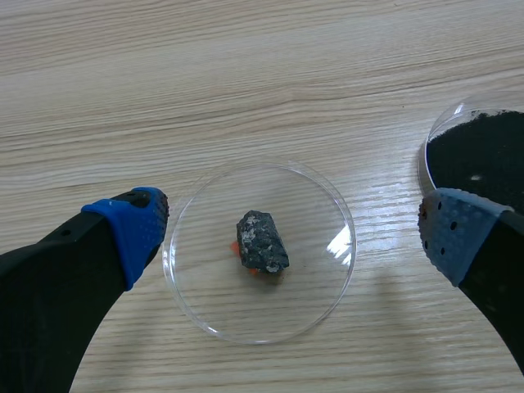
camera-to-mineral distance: 14.1 cm
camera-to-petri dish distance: 15.1 cm
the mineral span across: 2.0 cm
